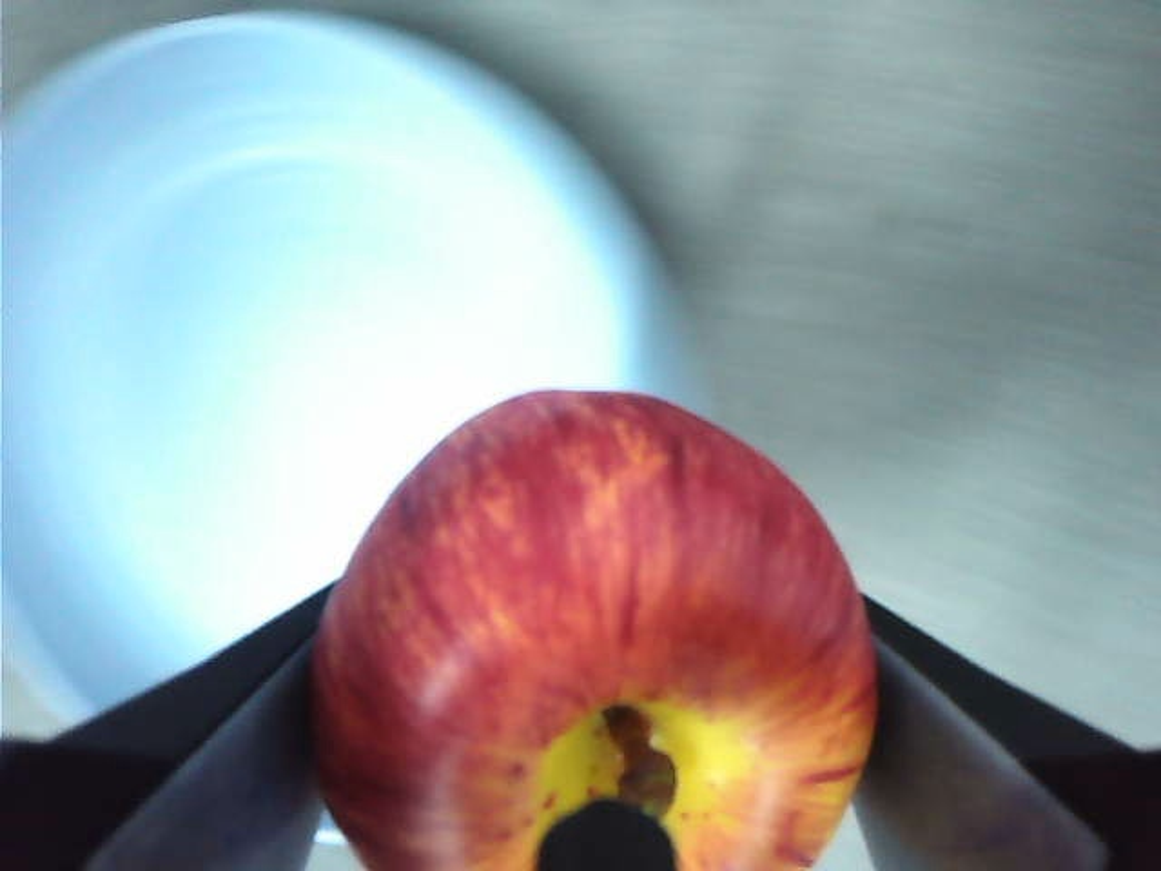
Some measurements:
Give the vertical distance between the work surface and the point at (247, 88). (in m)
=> Its height is 0.000 m.
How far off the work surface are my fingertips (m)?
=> The drop is 0.074 m.
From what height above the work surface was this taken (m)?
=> It's 0.199 m up.
